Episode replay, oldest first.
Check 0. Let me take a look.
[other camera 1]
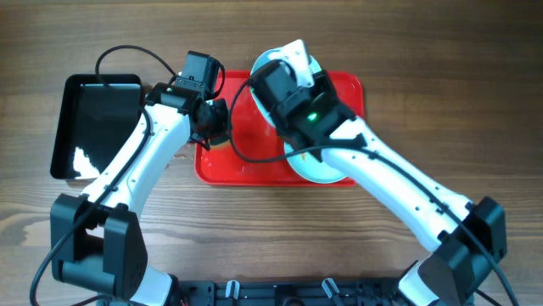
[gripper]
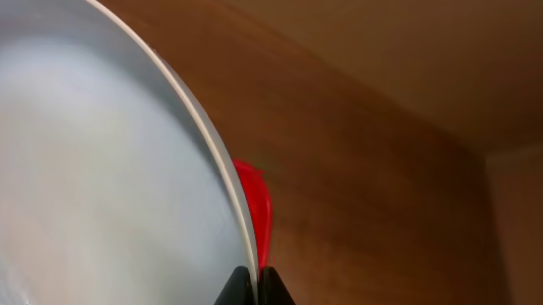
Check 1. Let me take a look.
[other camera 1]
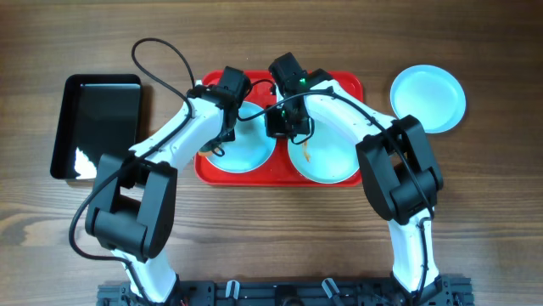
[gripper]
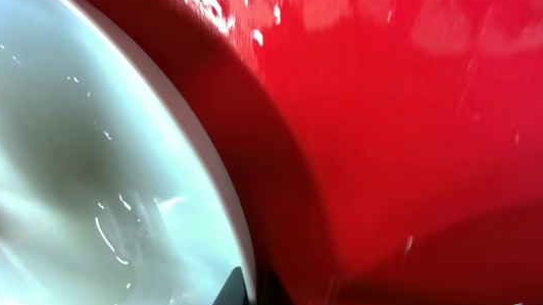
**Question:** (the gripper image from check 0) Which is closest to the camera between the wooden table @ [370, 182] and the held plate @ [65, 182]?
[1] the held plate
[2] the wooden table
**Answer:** [1] the held plate

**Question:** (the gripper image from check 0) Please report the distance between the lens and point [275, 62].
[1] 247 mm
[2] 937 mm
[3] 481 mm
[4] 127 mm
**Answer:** [3] 481 mm

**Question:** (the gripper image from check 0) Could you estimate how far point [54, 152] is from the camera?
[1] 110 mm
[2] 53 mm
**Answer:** [1] 110 mm

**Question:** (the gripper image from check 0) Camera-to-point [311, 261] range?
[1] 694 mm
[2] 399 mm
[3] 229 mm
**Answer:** [2] 399 mm

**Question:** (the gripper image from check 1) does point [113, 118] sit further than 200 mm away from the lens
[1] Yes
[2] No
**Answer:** [2] No

